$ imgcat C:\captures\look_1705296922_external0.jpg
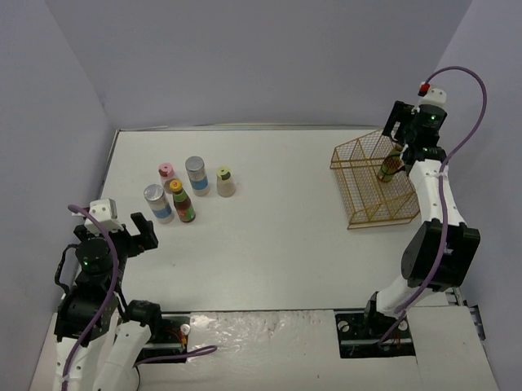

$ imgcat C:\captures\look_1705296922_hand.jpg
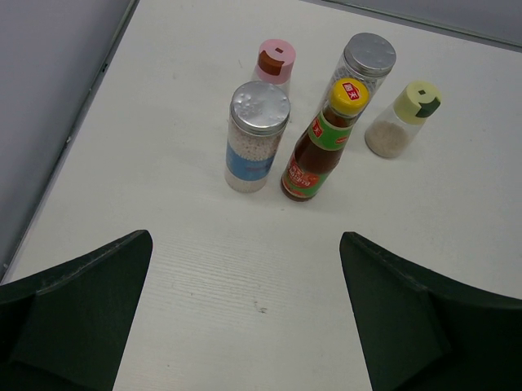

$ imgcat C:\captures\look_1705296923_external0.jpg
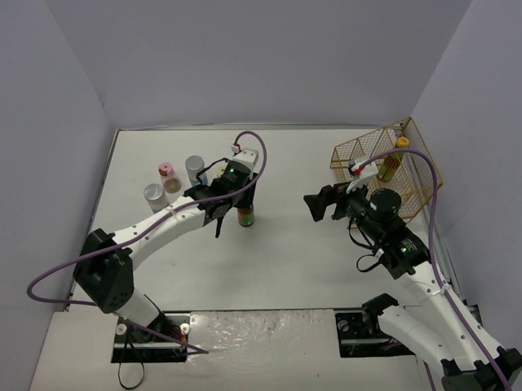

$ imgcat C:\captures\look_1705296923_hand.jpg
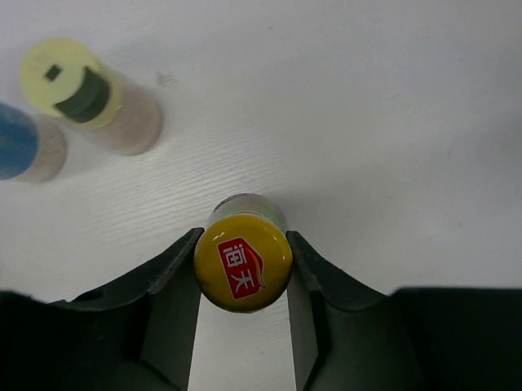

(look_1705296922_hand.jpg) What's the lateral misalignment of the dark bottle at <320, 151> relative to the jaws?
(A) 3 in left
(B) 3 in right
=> B
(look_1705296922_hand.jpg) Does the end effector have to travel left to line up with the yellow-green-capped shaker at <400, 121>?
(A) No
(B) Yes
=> A
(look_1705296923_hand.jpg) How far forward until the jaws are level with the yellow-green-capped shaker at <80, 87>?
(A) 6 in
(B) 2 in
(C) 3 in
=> C
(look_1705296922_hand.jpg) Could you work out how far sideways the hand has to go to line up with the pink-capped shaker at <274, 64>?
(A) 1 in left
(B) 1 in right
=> B
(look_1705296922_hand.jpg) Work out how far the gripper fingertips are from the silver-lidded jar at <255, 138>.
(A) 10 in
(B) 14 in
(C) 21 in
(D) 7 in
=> D
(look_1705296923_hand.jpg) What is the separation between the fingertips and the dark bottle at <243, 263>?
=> 2 in
